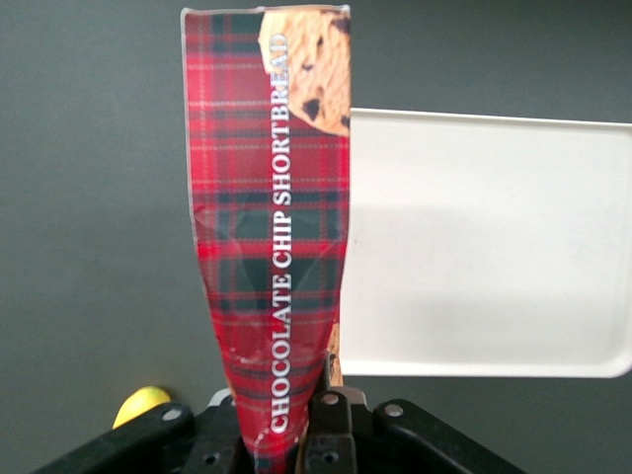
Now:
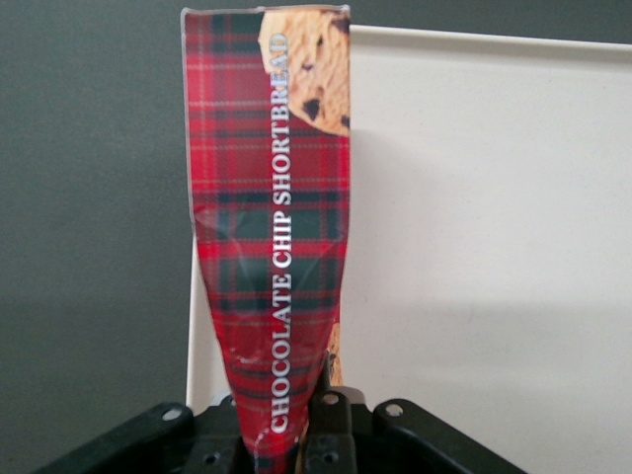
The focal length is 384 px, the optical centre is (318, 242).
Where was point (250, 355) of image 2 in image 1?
moved
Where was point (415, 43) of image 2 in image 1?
[395, 115]
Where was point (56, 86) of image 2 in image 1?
hidden
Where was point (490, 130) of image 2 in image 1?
[434, 160]
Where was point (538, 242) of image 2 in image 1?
[458, 219]
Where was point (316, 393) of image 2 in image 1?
on the gripper
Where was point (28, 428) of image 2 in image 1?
[198, 316]
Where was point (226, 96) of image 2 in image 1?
moved
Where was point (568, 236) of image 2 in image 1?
[474, 215]
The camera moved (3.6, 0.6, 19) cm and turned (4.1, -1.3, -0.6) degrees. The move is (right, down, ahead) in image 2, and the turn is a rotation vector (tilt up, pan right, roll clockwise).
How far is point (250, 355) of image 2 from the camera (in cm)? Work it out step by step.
In image 1: it moved, so can't triangulate
Depth ≈ 7.8 cm
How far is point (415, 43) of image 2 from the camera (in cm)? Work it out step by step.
In image 1: (395, 115)
Lens distortion: small
Without the rotation = (395, 115) rotated by (-4.1, 1.3, 0.6) degrees = (404, 145)
Disparity in y = 145 - 43 = 102 px
Pixels from centre = 145 - 242 = -97 px
Depth = (focal length · move down - pixels from centre · move ahead) / disparity = (384 · 0.6 - (-97) · 19) / 102 = (230.4 - (-1843)) / 102 = 2073.4 / 102 = 20.3 cm
